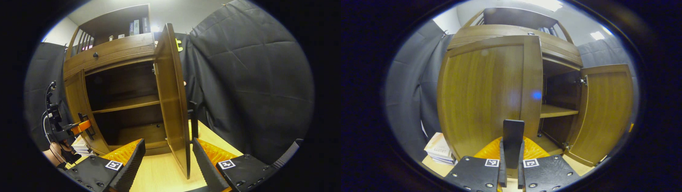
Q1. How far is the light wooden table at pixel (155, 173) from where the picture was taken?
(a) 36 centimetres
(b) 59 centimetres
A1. (a) 36 centimetres

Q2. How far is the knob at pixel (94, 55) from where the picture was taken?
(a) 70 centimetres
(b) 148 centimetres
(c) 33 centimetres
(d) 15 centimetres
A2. (c) 33 centimetres

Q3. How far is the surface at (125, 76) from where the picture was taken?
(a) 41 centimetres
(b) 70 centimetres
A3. (b) 70 centimetres

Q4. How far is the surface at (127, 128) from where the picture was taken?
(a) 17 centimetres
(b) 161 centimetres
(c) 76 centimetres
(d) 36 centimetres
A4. (c) 76 centimetres

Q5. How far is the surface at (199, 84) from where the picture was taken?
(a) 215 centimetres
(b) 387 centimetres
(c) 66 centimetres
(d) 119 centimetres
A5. (d) 119 centimetres

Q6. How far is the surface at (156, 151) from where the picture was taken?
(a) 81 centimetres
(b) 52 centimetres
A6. (b) 52 centimetres

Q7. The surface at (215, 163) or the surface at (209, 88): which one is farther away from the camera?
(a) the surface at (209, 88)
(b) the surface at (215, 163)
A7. (a) the surface at (209, 88)

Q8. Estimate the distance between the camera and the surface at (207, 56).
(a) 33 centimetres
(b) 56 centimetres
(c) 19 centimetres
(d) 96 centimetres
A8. (d) 96 centimetres

